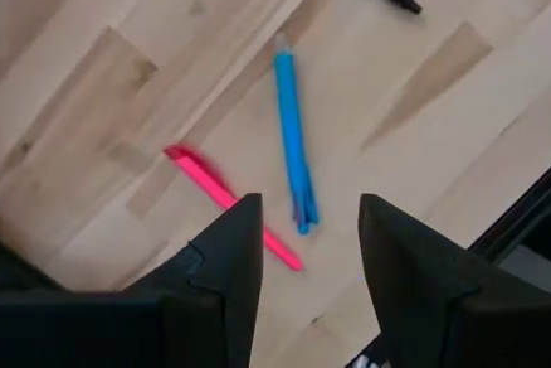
Counting only the direction the gripper points, the blue pen near (293, 141) is ahead of the jaw tips by 0.18 meters.
